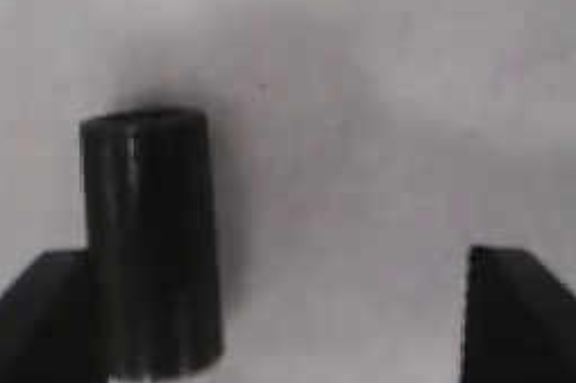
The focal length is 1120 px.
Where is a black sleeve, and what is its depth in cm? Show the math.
Location: (150, 243)
Opposite edges: (84, 249), (216, 240)
Apparent size = √((216 − 84)² + (249 − 240)²) = 132 px
Physical size ≈ 1.7 cm
Distance from the camera = focal length × physical size ÷ apparent size = 1120 × 1.7 ÷ 132 = 14.4 cm
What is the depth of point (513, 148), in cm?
15.0
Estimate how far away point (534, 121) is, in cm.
15.0
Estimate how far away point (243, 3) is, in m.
0.15
